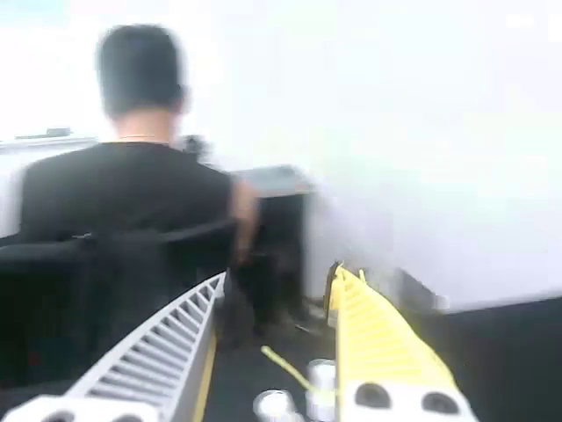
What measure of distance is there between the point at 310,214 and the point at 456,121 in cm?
102.1

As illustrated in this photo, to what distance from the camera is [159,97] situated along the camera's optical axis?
880 mm

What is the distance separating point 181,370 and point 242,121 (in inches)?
85.39

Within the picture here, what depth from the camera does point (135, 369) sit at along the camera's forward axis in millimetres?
84

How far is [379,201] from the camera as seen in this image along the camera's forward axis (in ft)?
5.07

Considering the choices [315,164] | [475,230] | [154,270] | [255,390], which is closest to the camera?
[255,390]

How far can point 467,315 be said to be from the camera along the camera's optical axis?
0.64 meters

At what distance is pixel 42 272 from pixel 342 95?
1.40m

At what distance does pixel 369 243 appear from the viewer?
1724mm

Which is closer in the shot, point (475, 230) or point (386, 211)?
point (475, 230)

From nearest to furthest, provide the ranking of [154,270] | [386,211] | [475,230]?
[154,270], [475,230], [386,211]

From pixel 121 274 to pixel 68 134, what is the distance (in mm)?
2032

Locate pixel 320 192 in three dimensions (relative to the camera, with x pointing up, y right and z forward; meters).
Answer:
(0.057, 0.257, 2.032)

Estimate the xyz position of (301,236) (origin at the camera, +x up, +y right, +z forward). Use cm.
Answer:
(-16.6, 15.7, 201.1)

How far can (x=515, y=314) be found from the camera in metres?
0.63

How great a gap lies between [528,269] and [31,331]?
3.385 ft

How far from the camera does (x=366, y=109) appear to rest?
5.061 ft

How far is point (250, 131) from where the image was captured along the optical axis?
219.4 centimetres

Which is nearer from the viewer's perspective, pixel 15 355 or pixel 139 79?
pixel 15 355

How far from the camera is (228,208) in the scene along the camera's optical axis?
802mm

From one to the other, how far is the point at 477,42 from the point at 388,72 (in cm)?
40.6

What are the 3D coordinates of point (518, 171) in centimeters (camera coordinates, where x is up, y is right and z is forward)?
(7.4, 56.6, 91.3)
